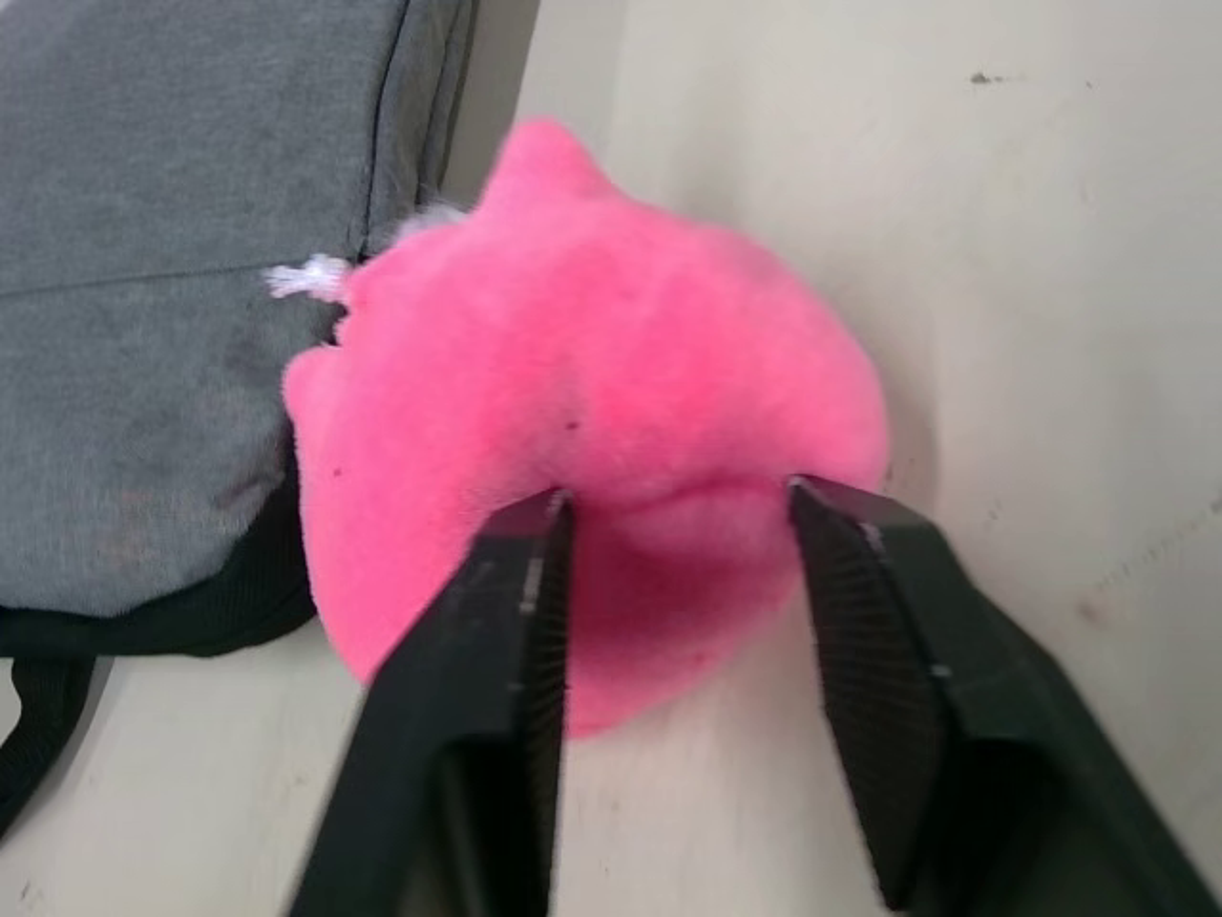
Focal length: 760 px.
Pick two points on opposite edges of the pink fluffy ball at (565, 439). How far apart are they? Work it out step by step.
Real span ~ 8.5 cm
Endpoints: (336, 647), (770, 256)
Span in the image = sqrt((770 - 336)**2 + (647 - 256)**2) = 584 px
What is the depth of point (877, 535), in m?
0.075
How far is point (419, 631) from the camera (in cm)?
6.7
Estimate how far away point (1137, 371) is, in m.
0.110
